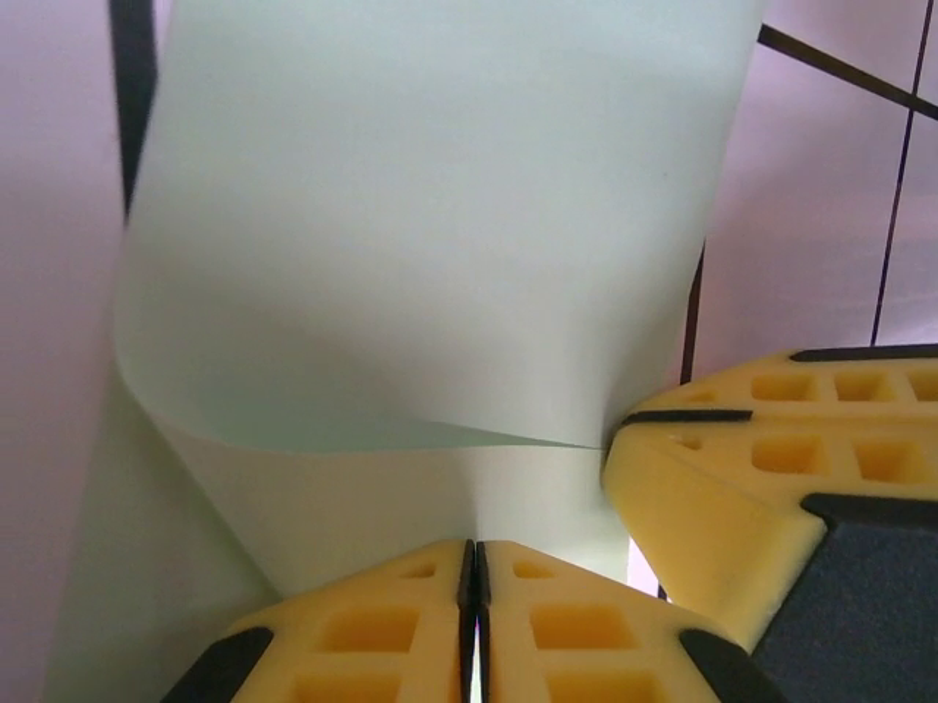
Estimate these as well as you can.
Prompt: What three-part shift, in the hand's frame, reaches the sheet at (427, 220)? Roughly is fine. Say it as you would aloud.
Response: left zero inches; up two inches; forward zero inches

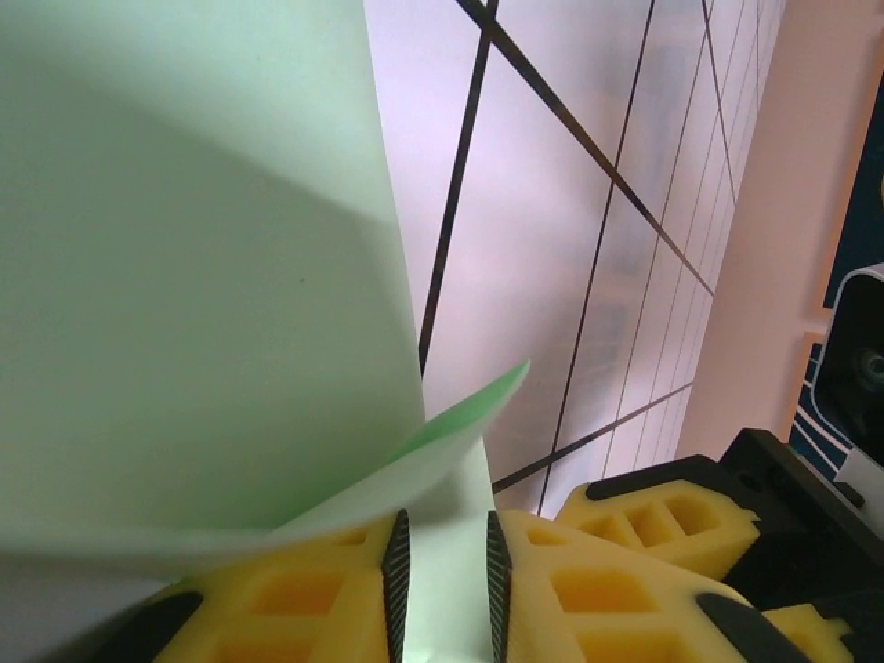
Prompt: What three-part shift, in the hand's frame, reaches the green paper at (209, 276)? Roughly is fine. Say it as you would aloud.
Response: left one inch; up two inches; back zero inches

